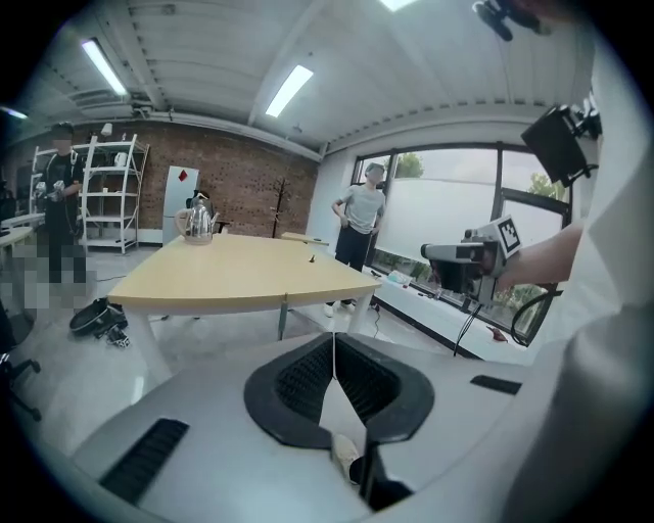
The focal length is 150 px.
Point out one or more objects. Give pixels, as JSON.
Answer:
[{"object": "handle", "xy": [283, 319]}]

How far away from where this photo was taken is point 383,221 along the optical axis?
2.522m

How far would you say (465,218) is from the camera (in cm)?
150.9

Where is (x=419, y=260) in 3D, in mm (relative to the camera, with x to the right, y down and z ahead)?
(1287, -3, 2034)

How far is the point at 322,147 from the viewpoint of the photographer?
10.388 feet

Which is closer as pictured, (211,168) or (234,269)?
(234,269)

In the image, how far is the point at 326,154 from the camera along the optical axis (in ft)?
11.042

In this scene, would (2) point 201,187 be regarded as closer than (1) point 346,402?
No

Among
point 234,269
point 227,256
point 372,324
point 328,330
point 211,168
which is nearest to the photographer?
point 234,269

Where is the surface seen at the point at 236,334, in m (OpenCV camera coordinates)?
(-0.742, 0.586, 1.056)

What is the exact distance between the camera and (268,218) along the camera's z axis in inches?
130.44

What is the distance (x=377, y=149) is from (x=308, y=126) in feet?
4.697

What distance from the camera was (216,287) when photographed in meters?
0.386

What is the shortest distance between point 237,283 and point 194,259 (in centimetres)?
28.1

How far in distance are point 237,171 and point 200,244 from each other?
290.3cm

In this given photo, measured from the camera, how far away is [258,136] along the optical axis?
2393 millimetres

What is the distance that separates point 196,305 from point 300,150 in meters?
3.646

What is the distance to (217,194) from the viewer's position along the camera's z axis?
2.571 metres
